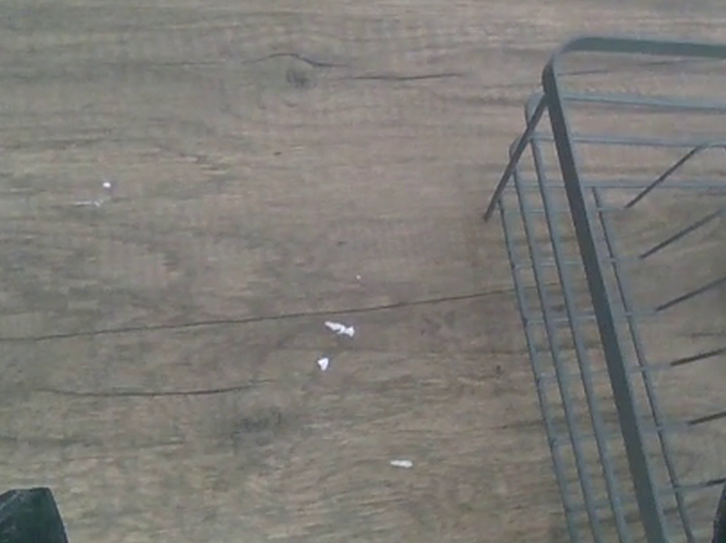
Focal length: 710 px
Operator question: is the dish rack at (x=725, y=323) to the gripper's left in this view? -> no
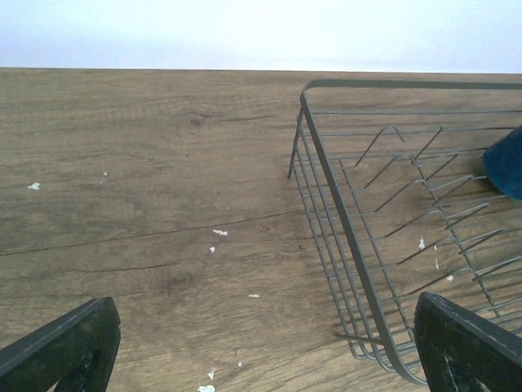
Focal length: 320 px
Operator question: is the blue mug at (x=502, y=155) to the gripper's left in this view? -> no
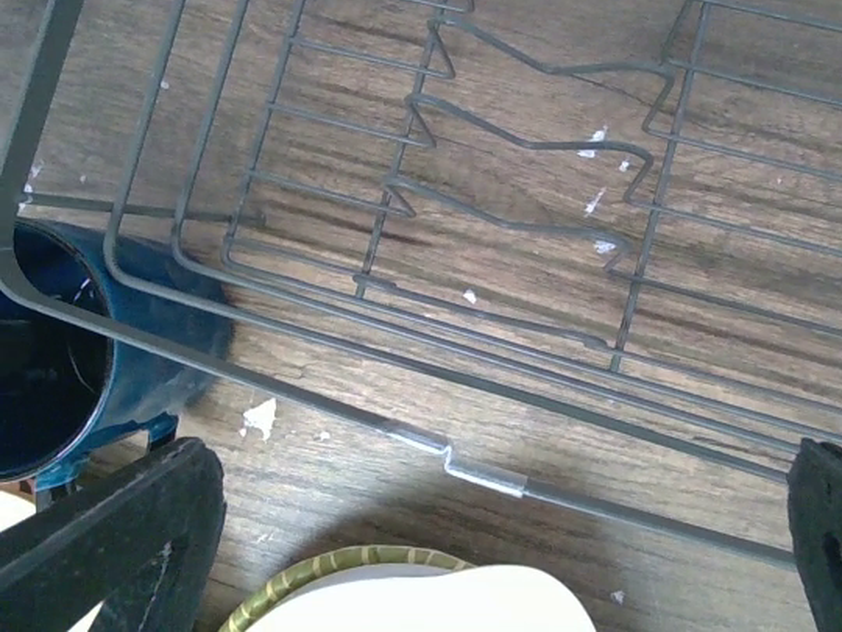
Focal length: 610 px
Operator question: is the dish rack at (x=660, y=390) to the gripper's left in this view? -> no
